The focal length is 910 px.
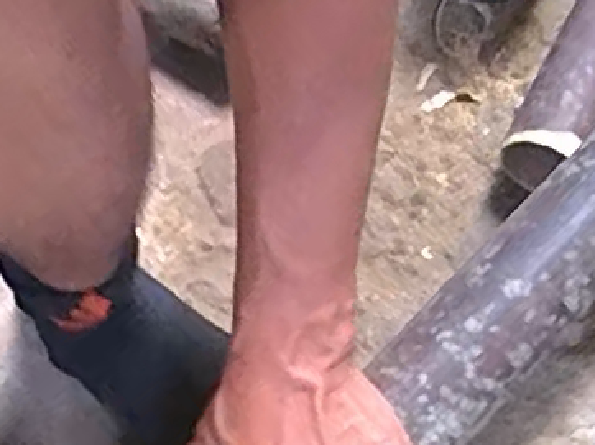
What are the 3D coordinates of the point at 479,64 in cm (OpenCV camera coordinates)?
(13.7, -11.8, 68.9)

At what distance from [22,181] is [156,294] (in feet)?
0.92

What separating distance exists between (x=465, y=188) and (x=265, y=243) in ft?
0.90

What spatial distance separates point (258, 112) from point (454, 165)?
292 mm

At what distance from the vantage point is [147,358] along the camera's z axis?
0.55 m

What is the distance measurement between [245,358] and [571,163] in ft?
0.75

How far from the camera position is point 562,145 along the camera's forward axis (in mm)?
584

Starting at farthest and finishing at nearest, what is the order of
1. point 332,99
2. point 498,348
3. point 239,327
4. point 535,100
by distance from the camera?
point 535,100 > point 498,348 > point 239,327 > point 332,99

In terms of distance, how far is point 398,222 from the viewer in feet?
2.09

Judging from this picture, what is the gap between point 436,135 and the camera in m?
0.67

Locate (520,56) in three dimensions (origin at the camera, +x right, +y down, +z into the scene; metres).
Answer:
(0.170, -0.126, 0.698)

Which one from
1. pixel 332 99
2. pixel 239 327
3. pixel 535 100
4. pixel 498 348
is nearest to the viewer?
pixel 332 99

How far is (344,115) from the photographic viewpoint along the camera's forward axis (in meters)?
0.38

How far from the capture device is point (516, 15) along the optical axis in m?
0.72

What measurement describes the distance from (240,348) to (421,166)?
0.28 metres

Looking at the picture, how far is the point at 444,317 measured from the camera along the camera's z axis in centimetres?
48.4

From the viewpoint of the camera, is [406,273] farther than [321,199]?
Yes

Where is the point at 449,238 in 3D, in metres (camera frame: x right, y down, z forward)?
(0.105, 0.011, 0.630)

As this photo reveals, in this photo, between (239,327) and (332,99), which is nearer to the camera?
(332,99)

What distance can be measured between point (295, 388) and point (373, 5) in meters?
0.17

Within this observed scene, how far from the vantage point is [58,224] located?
1.187ft

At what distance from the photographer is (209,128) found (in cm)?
67.3
